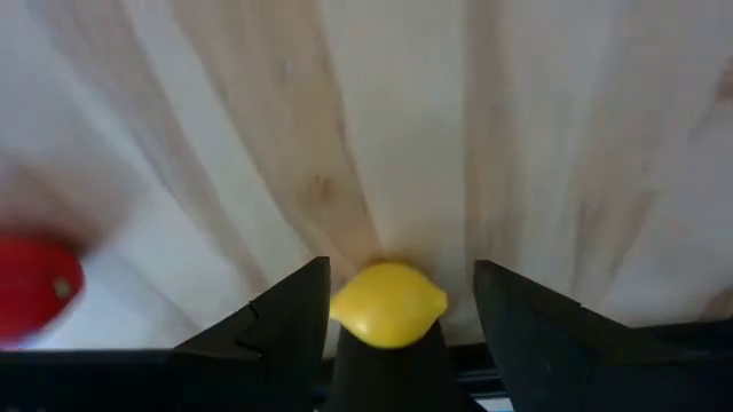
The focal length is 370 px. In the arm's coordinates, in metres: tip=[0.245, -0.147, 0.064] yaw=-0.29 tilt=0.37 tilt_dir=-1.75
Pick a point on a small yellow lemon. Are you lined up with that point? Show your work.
Small yellow lemon: at (389, 303)
Where the gripper would land: (389, 165)
Offset right in the image ≈ 0.002 m
Offset up in the image ≈ -0.068 m
Image right, in the arm's axes = (cos(yaw), sin(yaw)) = (cos(-0.29), sin(-0.29)) = (0.958, -0.286)
Image up, in the arm's axes = (-sin(yaw), cos(yaw)) = (0.286, 0.958)
Move = offset right × image right + offset up × image up = 0.002 × (0.958, -0.286) + (-0.068) × (0.286, 0.958) = (-0.018, -0.066) m
Goal = tip + move = (0.245, -0.147) + (-0.018, -0.066) = (0.227, -0.213) m
Distance to move = √((-0.018)² + (-0.066)²) = 0.068 m
Lined up (within 0.02 m)? 0.068 ≥ 0.02, so no
